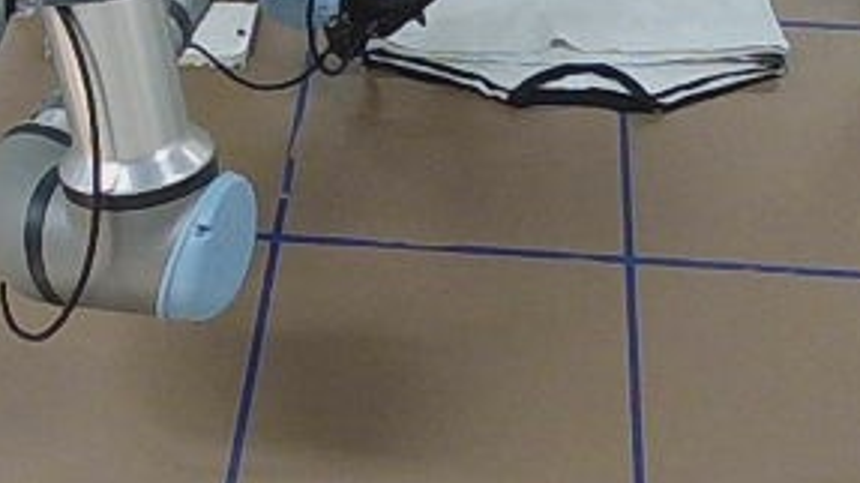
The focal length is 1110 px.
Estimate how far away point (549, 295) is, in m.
1.212
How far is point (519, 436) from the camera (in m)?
1.112
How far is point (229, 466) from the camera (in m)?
1.092
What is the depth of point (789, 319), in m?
1.194
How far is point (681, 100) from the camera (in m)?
1.372
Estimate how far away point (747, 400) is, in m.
1.139
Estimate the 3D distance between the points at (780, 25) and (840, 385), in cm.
53.0
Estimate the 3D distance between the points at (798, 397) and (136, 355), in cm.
69.1
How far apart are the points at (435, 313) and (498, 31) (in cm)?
44.2
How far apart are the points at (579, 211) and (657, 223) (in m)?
0.090
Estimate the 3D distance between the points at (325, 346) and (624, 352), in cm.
31.7
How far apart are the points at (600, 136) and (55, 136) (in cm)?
68.0
